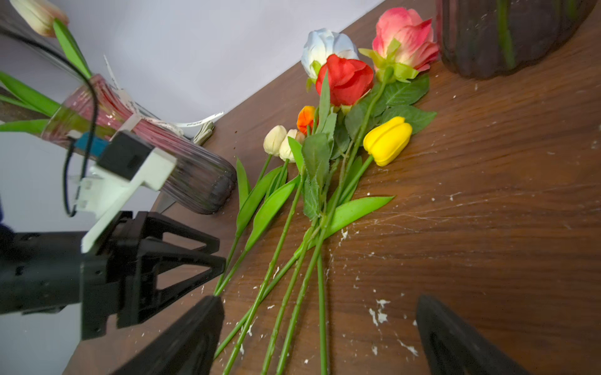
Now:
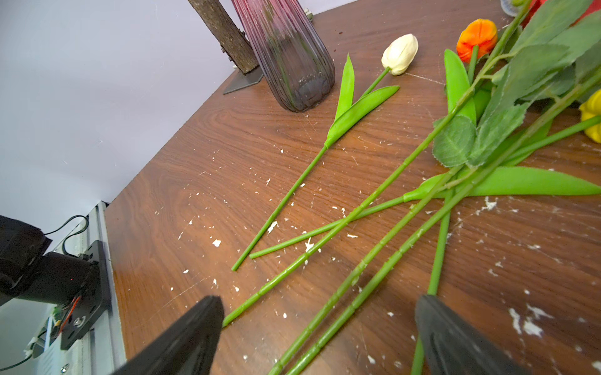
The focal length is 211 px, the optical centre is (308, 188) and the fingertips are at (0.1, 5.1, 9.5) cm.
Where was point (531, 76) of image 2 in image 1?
[324, 148]
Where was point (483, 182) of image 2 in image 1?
[332, 222]
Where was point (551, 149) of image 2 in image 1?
[365, 179]
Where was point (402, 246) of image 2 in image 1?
[297, 298]
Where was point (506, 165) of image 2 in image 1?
[342, 203]
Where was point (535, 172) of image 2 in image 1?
[355, 202]
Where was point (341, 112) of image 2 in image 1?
[242, 203]
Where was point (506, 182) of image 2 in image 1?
[344, 216]
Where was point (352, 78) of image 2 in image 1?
[244, 172]
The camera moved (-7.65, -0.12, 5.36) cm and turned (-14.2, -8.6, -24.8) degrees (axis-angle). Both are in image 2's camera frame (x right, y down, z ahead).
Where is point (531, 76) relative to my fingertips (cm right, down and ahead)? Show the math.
Same point in image 1: (324, 148)
Lens distortion: small
Corrected for the turn = (324, 148) rotated by (14.2, 8.6, 24.8) degrees = (387, 109)
Parallax in x = 387 - 531 = -144 px
Pixels from centre = 387 - 308 = 79 px
Depth = (focal length × move right - pixels from centre × move ahead) / parallax = (211 × (-7.65) - 79 × 5.36) / (-144) = (-1614.15 - 423.44) / (-144) = -2037.59 / (-144) = 14.1 cm
Right of the camera ≈ 15.0 cm
Down from the camera ≈ -7.1 cm
From the fingertips = (right, down, depth) - fingertips = (15.0, -7.1, 14.1) - (0.1, 5.1, 9.5) = (14.9, -12.2, 4.6) cm
Between the fingers? no
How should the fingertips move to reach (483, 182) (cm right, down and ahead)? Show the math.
Same point in image 1: (332, 222)
Lens distortion: small
Corrected for the turn = (332, 222) rotated by (14.2, 8.6, 24.8) degrees = (358, 185)
Parallax in x = 358 - 483 = -125 px
Pixels from centre = 358 - 308 = 50 px
Depth = (focal length × move right - pixels from centre × move ahead) / parallax = (211 × (-7.65) - 50 × 5.36) / (-125) = (-1614.15 - 268) / (-125) = -1882.15 / (-125) = 15.1 cm
Right of the camera = (x - centre x) × depth / focal length = (483 - 308) × 15.1 / 211 = 12.5 cm
Down from the camera = (y - centre y) × depth / focal length = (182 - 188) × 15.1 / 211 = -0.4 cm
From the fingertips = (right, down, depth) - fingertips = (12.5, -0.4, 15.1) - (0.1, 5.1, 9.5) = (12.4, -5.5, 5.6) cm
Between the fingers? no
